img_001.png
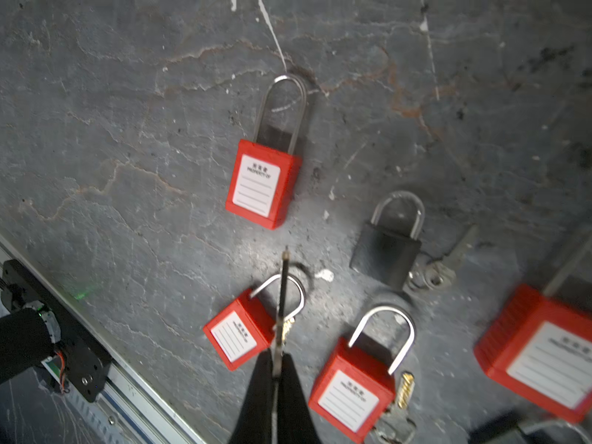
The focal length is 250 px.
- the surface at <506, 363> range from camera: 5.2 inches
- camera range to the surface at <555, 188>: 5.2 inches
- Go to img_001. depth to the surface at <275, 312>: 7.4 inches
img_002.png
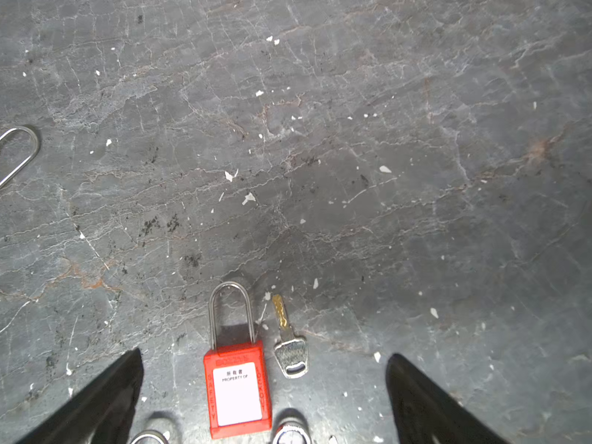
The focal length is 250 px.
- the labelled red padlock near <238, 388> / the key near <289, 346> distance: 1.7 inches
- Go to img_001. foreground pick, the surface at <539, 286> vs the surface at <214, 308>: The surface at <539, 286>
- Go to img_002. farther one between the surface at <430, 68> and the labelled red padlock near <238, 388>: The surface at <430, 68>
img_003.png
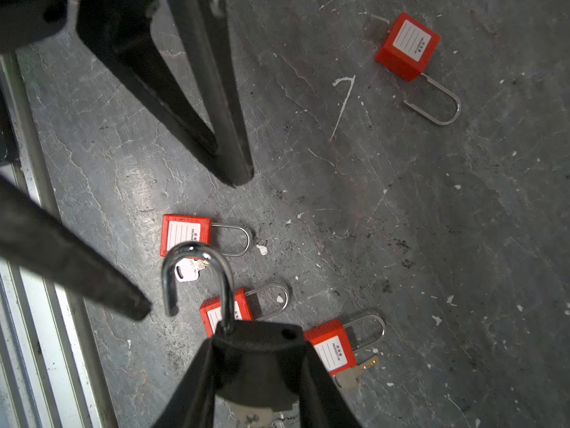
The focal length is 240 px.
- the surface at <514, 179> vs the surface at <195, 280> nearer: The surface at <195, 280>
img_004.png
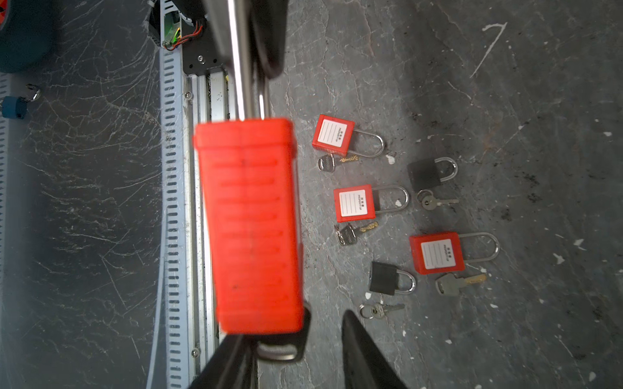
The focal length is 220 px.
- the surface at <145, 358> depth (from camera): 12.7 inches
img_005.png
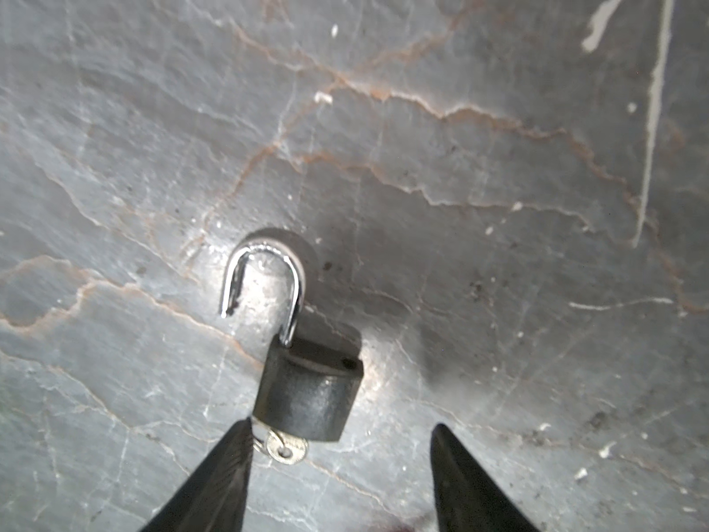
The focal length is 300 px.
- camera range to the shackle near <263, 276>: 3.8 inches
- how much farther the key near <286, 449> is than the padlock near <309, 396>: 1.0 inches
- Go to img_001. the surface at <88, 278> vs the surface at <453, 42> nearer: The surface at <453, 42>
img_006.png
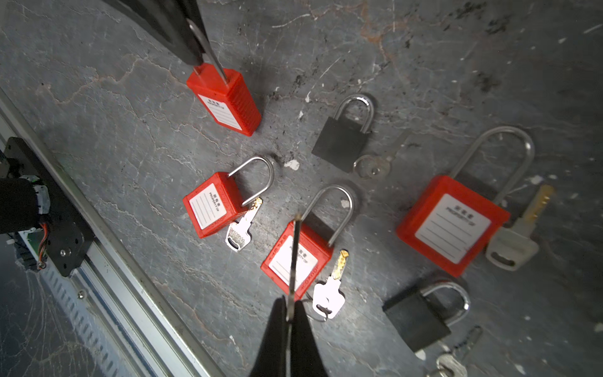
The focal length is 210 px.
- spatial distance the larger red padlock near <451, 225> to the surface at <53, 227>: 16.6 inches
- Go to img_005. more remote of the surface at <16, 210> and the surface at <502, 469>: The surface at <502, 469>
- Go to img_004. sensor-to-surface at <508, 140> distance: 9.8 inches
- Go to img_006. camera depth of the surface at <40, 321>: 11.8 inches
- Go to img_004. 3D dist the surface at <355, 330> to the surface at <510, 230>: 10.8 inches
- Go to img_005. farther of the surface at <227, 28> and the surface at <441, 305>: The surface at <441, 305>
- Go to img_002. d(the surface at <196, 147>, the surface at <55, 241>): 5.3 inches
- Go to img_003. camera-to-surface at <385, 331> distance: 10.2 inches
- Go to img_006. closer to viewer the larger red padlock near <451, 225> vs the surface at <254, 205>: The larger red padlock near <451, 225>
